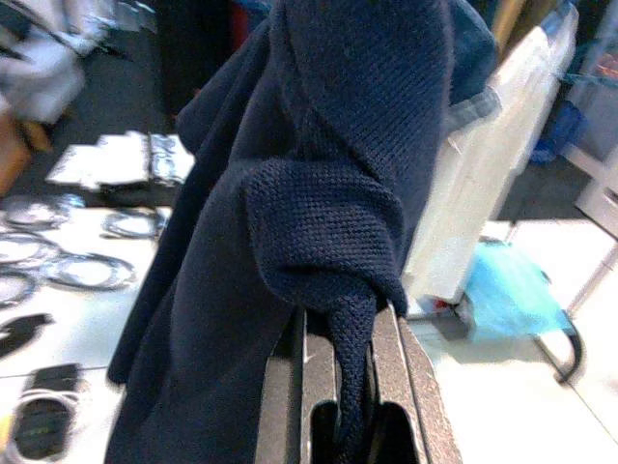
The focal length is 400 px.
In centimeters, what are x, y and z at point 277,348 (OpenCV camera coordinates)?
(-0.7, 2.2, 7.3)

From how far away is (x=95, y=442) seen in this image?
2.510ft

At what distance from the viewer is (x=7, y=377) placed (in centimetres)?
82.4

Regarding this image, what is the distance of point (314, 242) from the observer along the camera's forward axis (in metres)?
0.075

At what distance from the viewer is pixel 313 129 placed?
3.37 inches

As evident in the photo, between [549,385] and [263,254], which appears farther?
[549,385]

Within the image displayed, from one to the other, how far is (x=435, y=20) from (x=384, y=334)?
0.214 feet

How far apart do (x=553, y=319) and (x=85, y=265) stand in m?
1.281

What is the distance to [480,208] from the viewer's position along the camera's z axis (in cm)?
83.5

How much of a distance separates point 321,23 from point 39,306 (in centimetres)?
114.4

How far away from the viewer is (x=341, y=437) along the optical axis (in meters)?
0.067

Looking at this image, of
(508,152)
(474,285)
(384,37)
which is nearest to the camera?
(384,37)

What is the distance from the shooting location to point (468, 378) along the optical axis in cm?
102.8

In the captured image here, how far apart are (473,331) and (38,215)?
4.347 ft

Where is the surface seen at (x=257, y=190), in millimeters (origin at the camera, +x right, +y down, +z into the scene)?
(-12, -8, 82)

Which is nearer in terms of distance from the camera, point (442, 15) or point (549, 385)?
point (442, 15)

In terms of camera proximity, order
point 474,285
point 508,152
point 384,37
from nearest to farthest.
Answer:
point 384,37 < point 508,152 < point 474,285

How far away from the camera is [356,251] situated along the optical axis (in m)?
0.076

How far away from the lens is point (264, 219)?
0.265ft

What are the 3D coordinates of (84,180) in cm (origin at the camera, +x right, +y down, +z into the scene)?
(-79.4, -17.7, 135.3)

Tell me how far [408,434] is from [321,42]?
3.05 inches

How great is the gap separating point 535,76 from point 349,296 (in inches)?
29.48

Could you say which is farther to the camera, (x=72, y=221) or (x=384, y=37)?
(x=72, y=221)
